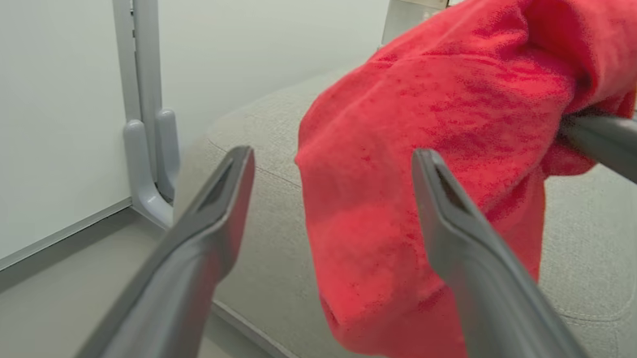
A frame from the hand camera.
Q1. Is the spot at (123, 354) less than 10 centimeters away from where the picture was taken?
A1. yes

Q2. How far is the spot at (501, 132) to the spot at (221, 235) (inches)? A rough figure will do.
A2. It comes to 4 inches.

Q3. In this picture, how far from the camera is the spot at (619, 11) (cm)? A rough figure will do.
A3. Depth: 12 centimeters.

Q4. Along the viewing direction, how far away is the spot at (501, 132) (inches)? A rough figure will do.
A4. 5 inches or so.

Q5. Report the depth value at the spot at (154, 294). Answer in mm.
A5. I'd say 74 millimeters.

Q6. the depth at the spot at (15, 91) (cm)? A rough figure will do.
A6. That's 58 centimeters.

